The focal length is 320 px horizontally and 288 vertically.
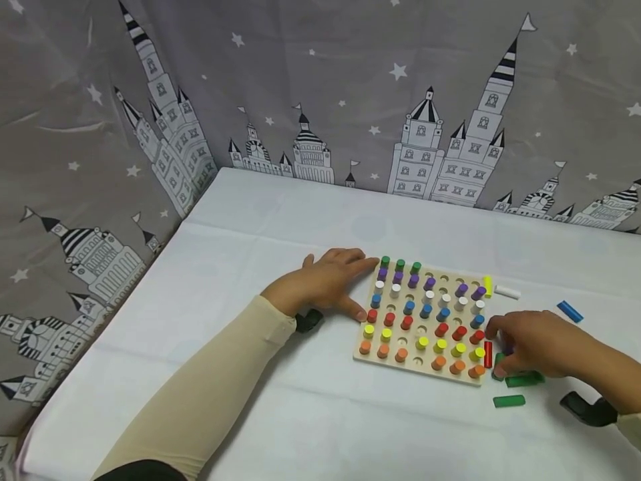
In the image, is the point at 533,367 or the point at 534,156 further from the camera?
the point at 534,156

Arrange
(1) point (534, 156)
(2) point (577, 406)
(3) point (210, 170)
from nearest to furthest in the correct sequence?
(2) point (577, 406)
(1) point (534, 156)
(3) point (210, 170)

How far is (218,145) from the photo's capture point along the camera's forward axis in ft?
2.396

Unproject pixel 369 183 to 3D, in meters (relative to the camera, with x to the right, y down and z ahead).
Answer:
(0.105, -0.135, 0.679)

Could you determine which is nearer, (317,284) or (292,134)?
(317,284)

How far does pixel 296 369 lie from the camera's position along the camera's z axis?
0.469 m

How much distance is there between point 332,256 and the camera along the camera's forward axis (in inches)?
20.73

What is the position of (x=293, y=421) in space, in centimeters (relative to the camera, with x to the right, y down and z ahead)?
(-3.4, 26.5, 43.2)

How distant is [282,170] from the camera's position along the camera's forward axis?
28.31 inches

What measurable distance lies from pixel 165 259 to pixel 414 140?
50.3 centimetres

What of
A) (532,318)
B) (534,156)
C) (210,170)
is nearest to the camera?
(532,318)

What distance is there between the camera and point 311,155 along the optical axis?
653 millimetres

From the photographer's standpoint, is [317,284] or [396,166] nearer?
[317,284]

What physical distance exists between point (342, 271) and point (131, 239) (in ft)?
1.101

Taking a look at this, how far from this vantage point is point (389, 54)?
0.465 metres

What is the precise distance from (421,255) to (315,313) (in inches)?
9.07

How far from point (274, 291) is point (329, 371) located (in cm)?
15.6

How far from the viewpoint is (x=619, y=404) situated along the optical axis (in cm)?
29.9

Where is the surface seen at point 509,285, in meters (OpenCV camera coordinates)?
(0.327, 0.087, 0.521)

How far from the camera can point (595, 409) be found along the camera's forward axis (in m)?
0.338

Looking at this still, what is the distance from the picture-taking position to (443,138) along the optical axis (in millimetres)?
548

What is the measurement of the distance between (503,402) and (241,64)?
2.260 feet

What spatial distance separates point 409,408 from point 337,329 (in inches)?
6.14
